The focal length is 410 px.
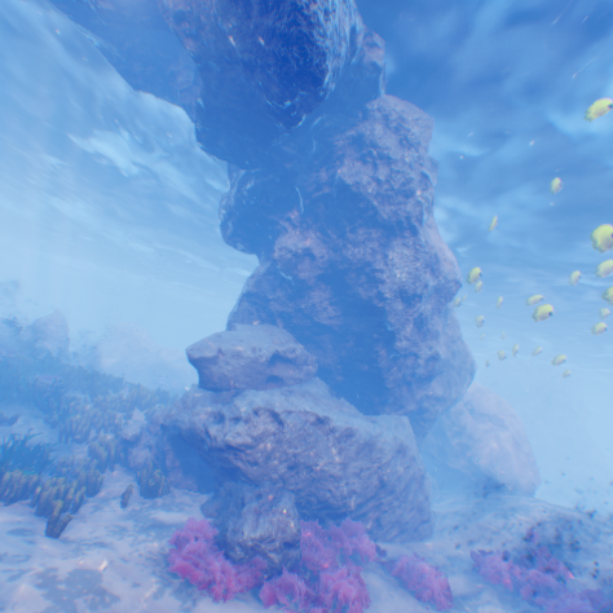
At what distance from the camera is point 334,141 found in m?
11.9

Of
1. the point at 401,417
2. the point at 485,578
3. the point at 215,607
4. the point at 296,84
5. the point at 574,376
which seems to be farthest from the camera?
the point at 574,376

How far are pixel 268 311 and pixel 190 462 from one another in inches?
210

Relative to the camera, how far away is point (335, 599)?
8250mm

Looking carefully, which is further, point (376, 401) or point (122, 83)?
point (122, 83)

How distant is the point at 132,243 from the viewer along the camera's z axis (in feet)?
125

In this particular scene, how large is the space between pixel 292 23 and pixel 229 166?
7.20 meters

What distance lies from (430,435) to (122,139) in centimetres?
2018

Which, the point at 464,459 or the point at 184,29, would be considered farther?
the point at 464,459

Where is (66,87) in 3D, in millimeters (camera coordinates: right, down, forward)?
(-9339, -8491, 16211)

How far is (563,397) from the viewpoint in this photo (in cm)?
4313

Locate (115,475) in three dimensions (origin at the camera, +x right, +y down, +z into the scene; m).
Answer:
(-5.43, 4.81, 11.53)

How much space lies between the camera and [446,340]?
16214mm

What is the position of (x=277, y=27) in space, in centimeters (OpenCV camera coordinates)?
(-51, -480, 731)

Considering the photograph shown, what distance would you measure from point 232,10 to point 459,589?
543 inches

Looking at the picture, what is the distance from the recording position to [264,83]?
8863 millimetres

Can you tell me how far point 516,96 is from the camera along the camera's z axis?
1148 cm

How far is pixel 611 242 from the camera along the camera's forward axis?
30.9ft

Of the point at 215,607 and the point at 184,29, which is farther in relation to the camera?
the point at 184,29

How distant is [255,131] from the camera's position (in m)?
11.1

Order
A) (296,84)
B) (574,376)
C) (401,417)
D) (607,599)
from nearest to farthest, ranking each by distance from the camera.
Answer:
(296,84), (607,599), (401,417), (574,376)

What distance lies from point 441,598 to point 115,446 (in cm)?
961

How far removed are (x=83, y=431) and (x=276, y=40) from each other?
39.0 feet
